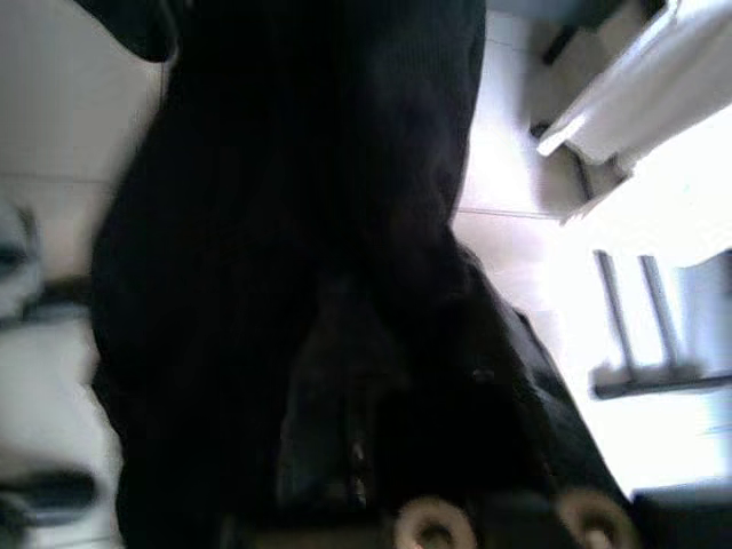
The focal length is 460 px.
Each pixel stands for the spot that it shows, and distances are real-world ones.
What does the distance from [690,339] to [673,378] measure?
118mm

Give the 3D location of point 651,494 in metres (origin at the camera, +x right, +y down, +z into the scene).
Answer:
(0.040, 0.031, 0.062)

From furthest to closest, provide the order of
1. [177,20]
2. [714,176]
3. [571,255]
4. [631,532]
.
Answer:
1. [571,255]
2. [714,176]
3. [177,20]
4. [631,532]

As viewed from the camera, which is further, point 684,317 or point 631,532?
point 684,317

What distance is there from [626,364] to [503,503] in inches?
40.38

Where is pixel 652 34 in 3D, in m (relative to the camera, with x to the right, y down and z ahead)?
(0.491, -0.405, 0.761)

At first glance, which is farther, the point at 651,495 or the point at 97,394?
the point at 97,394

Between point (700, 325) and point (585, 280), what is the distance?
31.5cm

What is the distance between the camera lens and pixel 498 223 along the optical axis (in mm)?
959

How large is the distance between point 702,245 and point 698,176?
0.223m

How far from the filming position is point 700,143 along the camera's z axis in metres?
0.649

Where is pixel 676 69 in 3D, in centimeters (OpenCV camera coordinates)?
(54.8, -35.7, 78.4)

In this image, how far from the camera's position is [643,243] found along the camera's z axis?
875mm

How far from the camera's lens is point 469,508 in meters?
0.064

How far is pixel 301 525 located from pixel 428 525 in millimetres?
18

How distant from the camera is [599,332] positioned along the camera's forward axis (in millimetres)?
941

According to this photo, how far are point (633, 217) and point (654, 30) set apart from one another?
0.318 m

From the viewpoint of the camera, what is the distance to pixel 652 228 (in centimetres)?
82.8

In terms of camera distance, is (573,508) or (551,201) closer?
(573,508)

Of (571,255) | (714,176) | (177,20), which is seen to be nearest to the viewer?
(177,20)

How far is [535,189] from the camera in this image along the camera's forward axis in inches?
40.65

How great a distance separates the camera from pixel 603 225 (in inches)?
34.36

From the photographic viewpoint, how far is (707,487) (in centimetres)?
6.3
